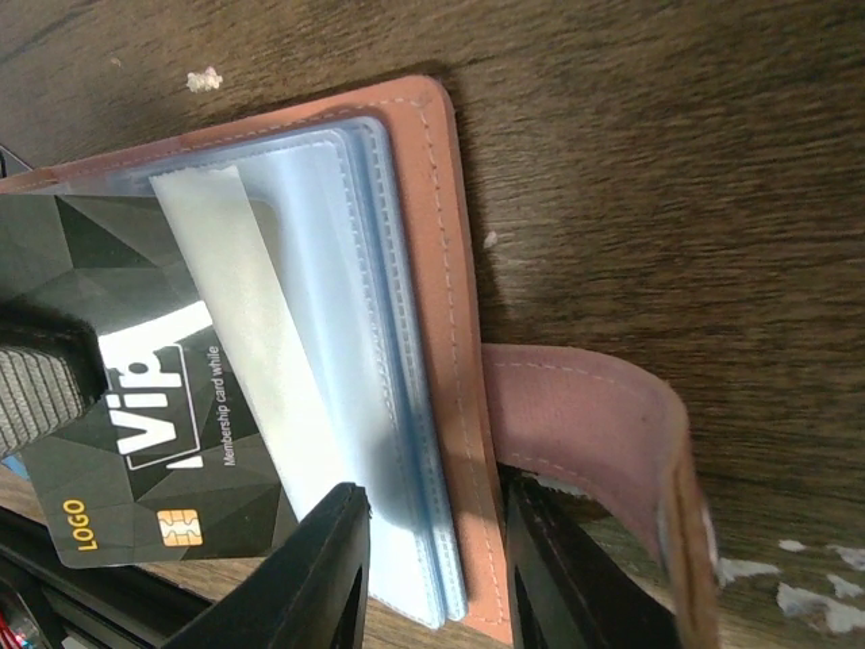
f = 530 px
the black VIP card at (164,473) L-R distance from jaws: left: 6 centimeters
